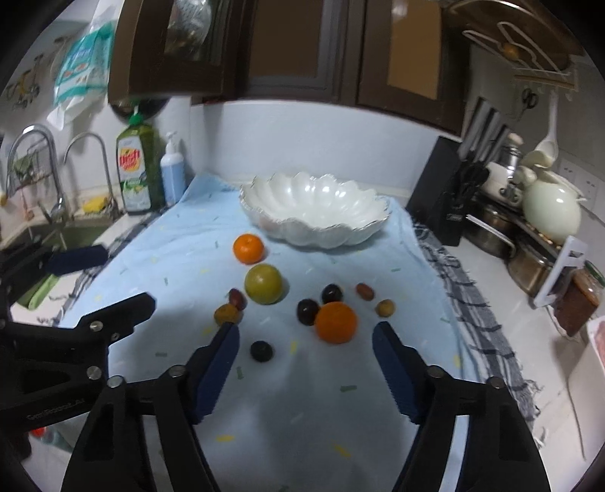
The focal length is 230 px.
**Question:** Locate a small orange mandarin and estimate the distance from the camera (m). Answer in JSON.
**Answer:** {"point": [247, 248], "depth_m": 0.324}

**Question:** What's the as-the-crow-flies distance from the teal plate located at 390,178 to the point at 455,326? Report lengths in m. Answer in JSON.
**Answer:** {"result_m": null}

**Question:** what is distance of the point at 393,304 to the camera
Report lengths in m. Answer in JSON.
**Answer:** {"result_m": 0.269}

**Question:** Could you check if the lone dark plum is closer to the camera than 0.1 m? Answer in JSON.
**Answer:** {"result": false}

**Question:** Is a white scalloped ceramic bowl in the frame? Answer in JSON.
**Answer:** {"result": true}

